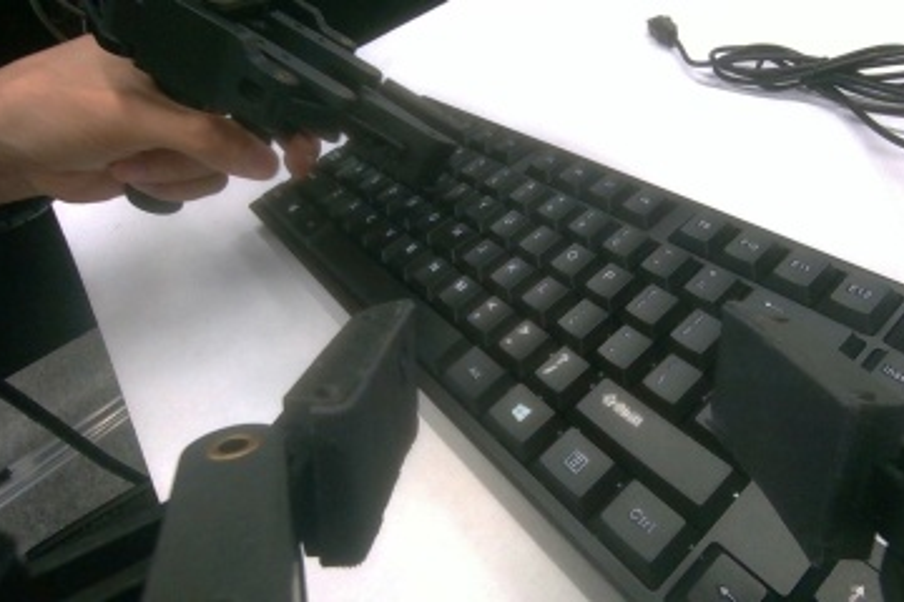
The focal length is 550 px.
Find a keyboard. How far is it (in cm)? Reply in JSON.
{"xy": [571, 269], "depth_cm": 20.4}
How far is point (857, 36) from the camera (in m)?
0.316
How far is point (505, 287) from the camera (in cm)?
20.6
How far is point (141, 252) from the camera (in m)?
0.328
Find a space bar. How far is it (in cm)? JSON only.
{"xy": [674, 460], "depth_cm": 14.7}
